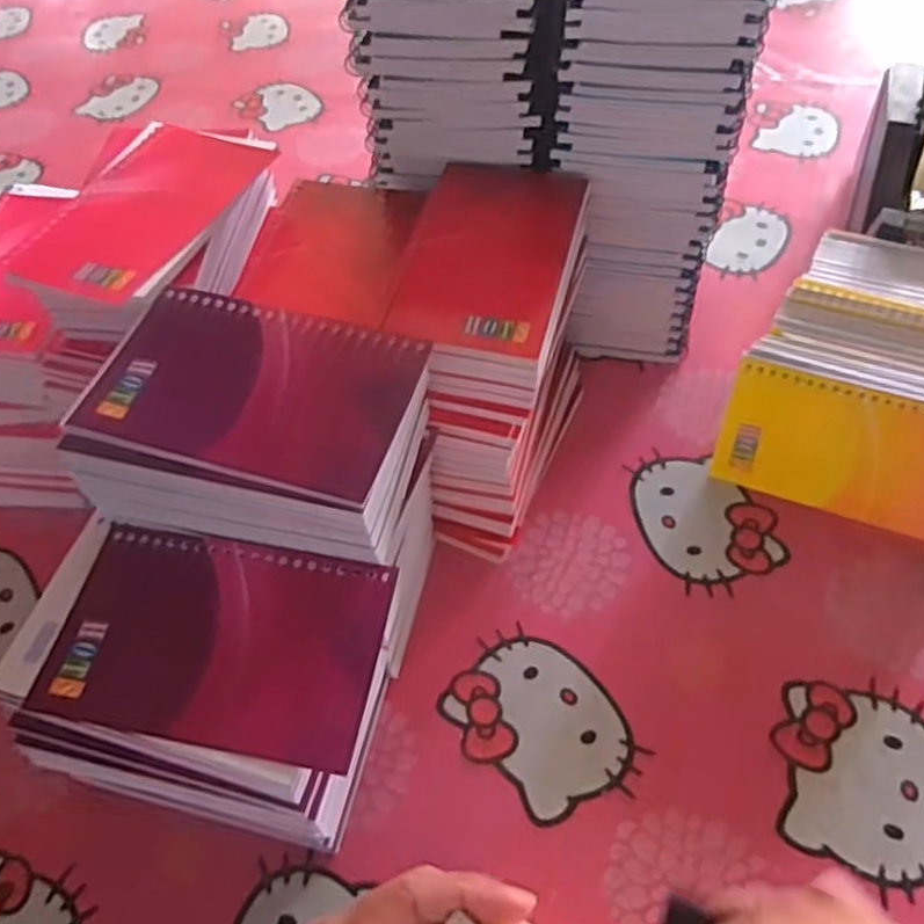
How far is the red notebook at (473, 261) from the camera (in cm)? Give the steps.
Endpoints: (518, 171), (469, 375)
Physical span ≈ 10.6 cm
Apparent span = √((518 - 469)² + (375 - 171)²) = 210 px
Focal length ≈ 830 px
Distance from the camera = focal length × physical span / apparent span = 830 × 10.6 / 210 = 41.9 cm
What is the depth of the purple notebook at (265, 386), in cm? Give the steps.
Endpoints: (100, 371), (401, 421)
Physical span ≈ 12.6 cm
Apparent span = √((401 - 100)² + (421 - 371)²) = 305 px
Distance from the camera = focal length × physical span / apparent span = 830 × 12.6 / 305 = 34.3 cm
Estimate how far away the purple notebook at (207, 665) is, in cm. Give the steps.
Endpoints: (60, 625), (374, 684)
Physical span ≈ 12.7 cm
Apparent span = √((374 - 60)² + (684 - 625)²) = 319 px
Distance from the camera = focal length × physical span / apparent span = 830 × 12.7 / 319 = 33.0 cm
